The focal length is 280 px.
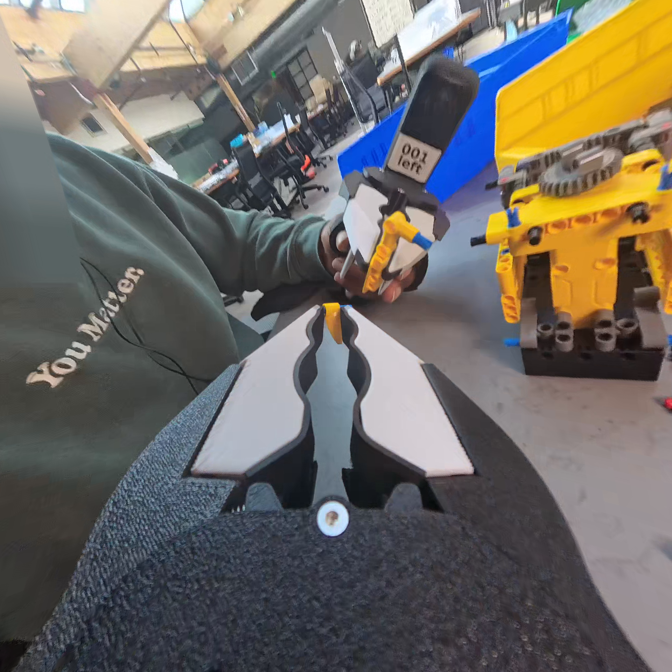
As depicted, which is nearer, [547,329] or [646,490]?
[646,490]

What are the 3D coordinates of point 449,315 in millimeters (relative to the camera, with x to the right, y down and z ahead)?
(101, -18, 250)

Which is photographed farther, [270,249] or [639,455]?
[270,249]

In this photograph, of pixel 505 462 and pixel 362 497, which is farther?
pixel 362 497

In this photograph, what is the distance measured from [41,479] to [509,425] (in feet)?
0.953

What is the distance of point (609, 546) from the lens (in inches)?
4.60

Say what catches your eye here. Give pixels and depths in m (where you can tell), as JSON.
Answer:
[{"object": "blue bin", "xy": [473, 120]}, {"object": "grey table", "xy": [553, 434], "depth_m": 0.152}, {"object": "green sleeve", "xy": [236, 240], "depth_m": 0.421}]

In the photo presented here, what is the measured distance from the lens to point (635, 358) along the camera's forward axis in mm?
139

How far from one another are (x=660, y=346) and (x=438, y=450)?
14.1cm

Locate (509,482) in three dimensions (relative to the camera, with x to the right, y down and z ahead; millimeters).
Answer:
(38, 32, 61)

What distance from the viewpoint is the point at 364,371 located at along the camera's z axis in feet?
0.323

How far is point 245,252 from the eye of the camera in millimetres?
427

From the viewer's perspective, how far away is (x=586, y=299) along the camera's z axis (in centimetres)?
14.4

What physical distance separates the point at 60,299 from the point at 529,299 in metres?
0.335

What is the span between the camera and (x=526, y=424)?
16.2 centimetres

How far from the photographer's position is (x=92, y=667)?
0.036m

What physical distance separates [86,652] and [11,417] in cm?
22.4

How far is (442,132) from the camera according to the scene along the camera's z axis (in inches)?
8.84
